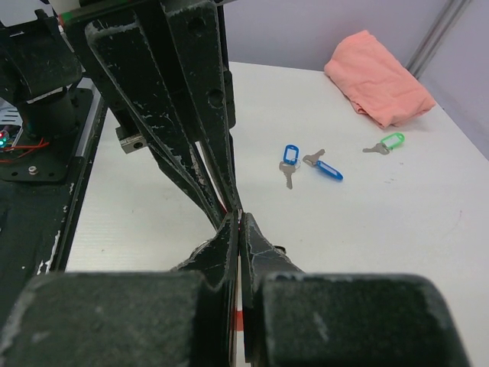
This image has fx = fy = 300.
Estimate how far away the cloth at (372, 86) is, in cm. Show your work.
True span: about 13.5 cm
Edge pixels: (353, 106), (399, 62)
Apparent span = sqrt((399 - 353)^2 + (106 - 62)^2) = 64 px
Distance = focal length * true span / apparent span = 300 * 13.5 / 64 = 63.3 cm
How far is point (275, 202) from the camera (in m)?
0.410
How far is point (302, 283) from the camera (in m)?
0.034
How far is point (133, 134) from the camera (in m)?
0.188
